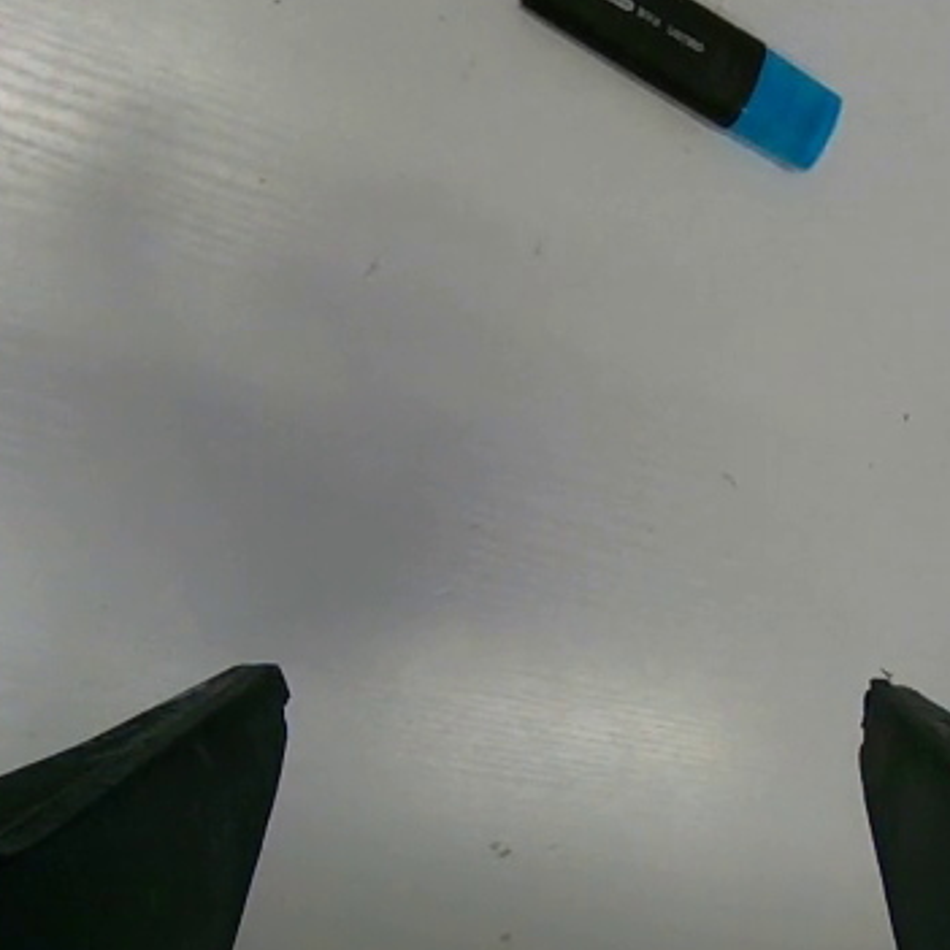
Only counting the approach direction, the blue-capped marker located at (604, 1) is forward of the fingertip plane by 23.2 centimeters.
